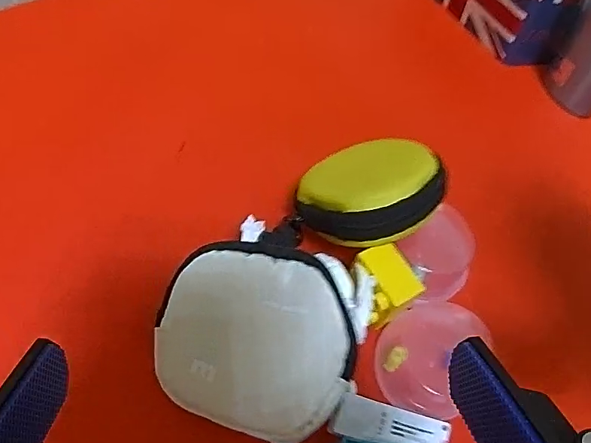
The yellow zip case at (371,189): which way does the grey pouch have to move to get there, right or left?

right

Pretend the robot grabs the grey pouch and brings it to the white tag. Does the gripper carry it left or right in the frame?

right

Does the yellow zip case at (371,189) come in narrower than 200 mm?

yes

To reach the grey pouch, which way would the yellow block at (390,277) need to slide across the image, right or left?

left

